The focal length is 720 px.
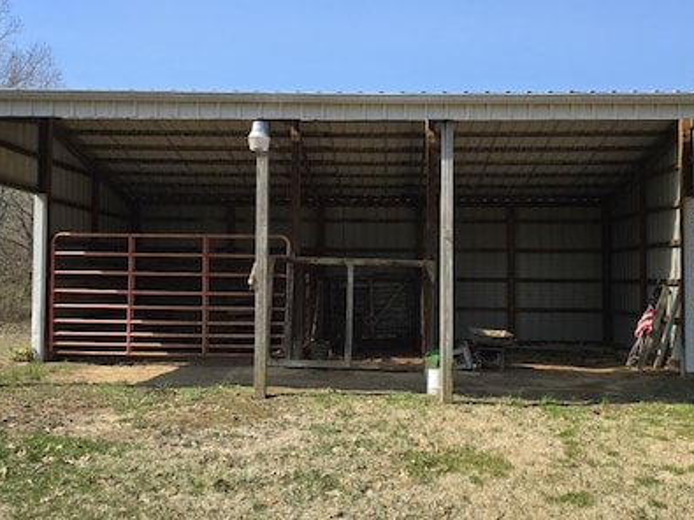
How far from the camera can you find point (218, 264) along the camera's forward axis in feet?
50.8

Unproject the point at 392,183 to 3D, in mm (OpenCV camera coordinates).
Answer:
(932, -1556, 14718)

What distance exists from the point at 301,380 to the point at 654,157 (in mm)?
7452

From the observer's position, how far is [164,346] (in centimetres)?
1123

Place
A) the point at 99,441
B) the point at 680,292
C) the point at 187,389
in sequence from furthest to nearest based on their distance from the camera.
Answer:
1. the point at 680,292
2. the point at 187,389
3. the point at 99,441

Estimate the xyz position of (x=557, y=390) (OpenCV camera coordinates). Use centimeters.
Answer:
(268, 166, 915)

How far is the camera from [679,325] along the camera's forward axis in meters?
11.0

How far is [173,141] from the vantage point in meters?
12.7

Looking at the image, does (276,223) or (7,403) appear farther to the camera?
(276,223)

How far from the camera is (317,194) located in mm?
15305

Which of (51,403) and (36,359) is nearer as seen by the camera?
(51,403)

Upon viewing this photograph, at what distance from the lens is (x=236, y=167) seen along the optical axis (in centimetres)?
1398

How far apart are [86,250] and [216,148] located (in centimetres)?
299

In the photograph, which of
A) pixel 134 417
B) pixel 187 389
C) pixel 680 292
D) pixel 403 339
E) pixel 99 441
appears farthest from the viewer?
pixel 403 339

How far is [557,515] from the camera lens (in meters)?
4.56

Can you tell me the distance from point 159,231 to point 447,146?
9561 millimetres

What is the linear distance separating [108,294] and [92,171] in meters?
2.79

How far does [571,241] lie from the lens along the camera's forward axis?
15.8 metres

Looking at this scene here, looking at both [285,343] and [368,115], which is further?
[285,343]

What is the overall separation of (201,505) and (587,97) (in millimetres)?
5945

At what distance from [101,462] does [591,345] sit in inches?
479

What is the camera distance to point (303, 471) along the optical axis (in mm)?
5371

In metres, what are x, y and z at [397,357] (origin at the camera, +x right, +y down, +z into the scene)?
(0.91, 1.75, 12.95)
